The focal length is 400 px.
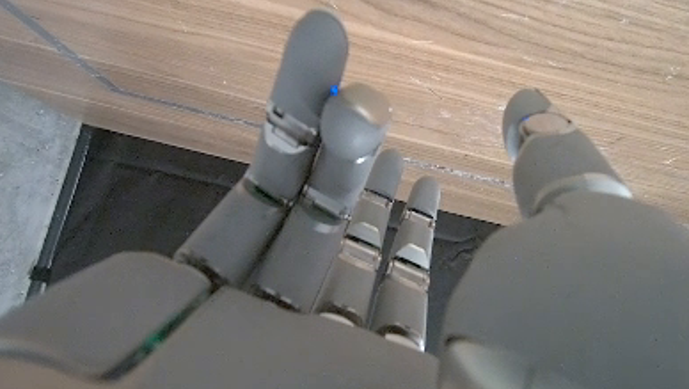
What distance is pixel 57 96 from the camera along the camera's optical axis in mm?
637

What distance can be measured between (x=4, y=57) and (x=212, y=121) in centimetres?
24.1

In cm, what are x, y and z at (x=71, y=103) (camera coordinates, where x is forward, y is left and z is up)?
(65.7, 42.0, 12.8)

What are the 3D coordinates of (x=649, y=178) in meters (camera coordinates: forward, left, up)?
(0.374, -0.302, 0.014)

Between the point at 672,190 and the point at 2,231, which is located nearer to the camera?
the point at 672,190

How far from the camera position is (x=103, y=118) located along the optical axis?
2.287 ft

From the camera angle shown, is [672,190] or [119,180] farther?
[119,180]

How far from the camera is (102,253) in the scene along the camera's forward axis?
0.766 meters

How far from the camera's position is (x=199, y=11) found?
0.299 m

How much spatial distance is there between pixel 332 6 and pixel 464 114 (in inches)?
6.02

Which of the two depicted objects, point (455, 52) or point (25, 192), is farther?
point (25, 192)

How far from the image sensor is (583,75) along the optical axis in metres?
0.248

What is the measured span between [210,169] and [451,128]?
52.6 centimetres

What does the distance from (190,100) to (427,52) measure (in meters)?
0.328

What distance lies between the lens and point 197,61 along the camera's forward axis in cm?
38.5

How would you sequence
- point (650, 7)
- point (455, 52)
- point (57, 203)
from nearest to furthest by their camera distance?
point (650, 7) < point (455, 52) < point (57, 203)

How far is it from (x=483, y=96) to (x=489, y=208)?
37.5 cm

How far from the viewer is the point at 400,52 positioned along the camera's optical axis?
0.281 meters

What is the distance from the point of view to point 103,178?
0.792 metres

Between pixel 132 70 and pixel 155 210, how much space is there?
37.8cm

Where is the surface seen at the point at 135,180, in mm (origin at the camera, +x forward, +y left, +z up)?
(783, 391, 22)

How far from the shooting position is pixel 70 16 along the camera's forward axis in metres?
0.363

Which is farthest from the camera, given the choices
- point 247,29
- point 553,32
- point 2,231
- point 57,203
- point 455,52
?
point 57,203
